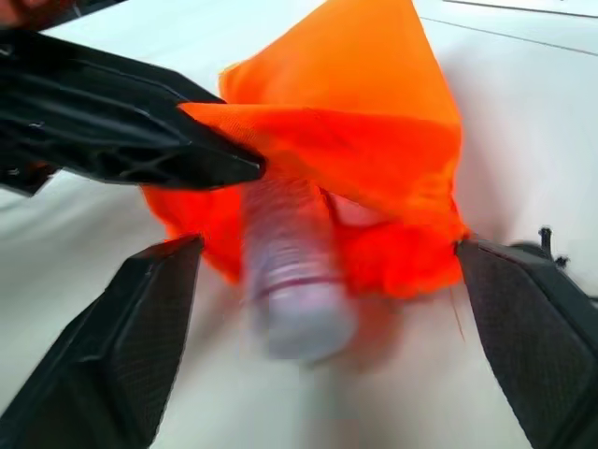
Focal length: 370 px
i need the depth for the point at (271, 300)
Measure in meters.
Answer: The camera is 0.106 m from the point at (271, 300).
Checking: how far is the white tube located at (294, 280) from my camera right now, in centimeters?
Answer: It's about 10.6 cm away.
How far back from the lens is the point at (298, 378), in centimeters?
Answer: Close to 12.0 cm.
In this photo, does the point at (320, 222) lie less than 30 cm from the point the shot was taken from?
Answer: yes
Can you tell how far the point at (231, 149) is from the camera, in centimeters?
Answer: Around 8.7 cm.
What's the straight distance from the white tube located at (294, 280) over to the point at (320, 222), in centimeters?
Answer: Close to 2.4 cm.
